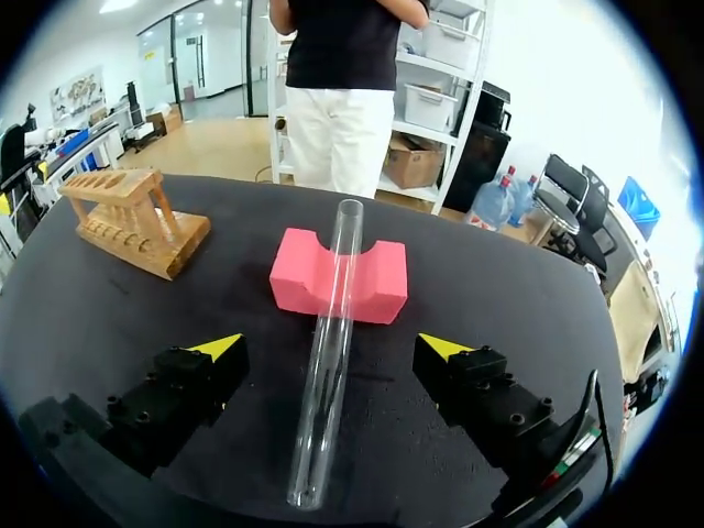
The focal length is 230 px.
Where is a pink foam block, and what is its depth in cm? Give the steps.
Pixel: (380, 290)
Endpoints: (272, 268), (407, 285)
Size in the image = √((407 − 272)² + (285 − 268)²) = 136 px
Real size ≈ 7.8 cm
Distance = focal length × real size ÷ size in the image = 230 × 7.8 ÷ 136 = 13.2 cm
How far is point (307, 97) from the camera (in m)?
0.582
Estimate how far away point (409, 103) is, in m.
1.018
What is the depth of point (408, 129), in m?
1.104
